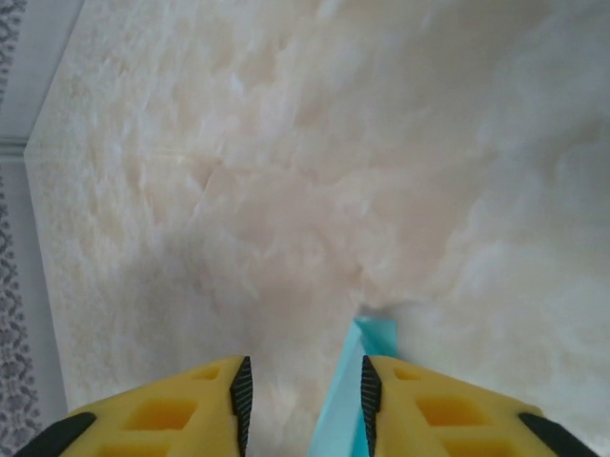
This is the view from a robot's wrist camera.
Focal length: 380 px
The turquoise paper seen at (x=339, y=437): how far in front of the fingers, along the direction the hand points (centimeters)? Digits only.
6.3
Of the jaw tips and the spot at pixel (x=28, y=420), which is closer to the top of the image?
the jaw tips
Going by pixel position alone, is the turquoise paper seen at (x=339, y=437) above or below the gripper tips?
below
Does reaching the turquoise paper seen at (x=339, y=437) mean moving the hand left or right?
right
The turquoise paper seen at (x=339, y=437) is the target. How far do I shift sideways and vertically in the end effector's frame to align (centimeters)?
right by 1.8, down by 11.4
